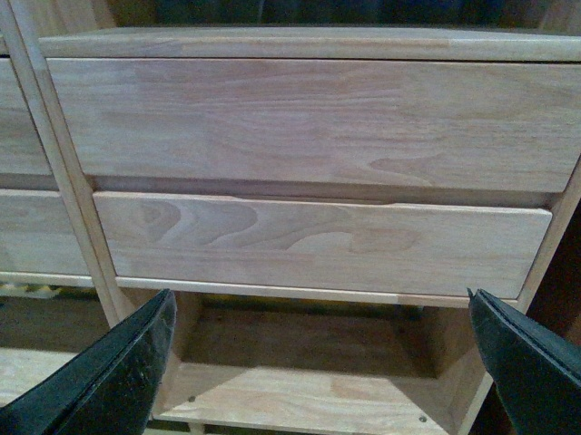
Operator: Could you estimate how far the drawers near column 309, row 118 is from the fingertips of the gripper (centimeters)? Leave out the unit.
Robot: 30.1
